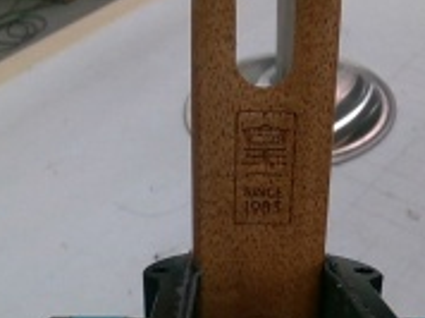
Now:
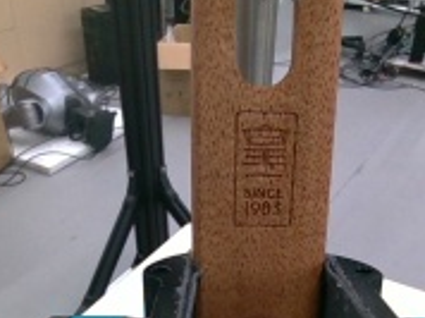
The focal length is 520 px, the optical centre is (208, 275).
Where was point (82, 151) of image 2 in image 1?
out of view
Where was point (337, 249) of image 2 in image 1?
out of view
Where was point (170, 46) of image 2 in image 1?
out of view
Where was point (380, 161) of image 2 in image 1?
out of view
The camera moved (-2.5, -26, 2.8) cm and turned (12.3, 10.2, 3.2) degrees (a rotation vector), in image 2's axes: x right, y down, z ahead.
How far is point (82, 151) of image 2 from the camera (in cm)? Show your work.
Match in image 1: out of view, so can't triangulate
Estimated depth ≈ 235.8 cm
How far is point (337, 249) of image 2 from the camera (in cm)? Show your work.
Match in image 1: out of view, so can't triangulate
Estimated depth ≈ 180.7 cm
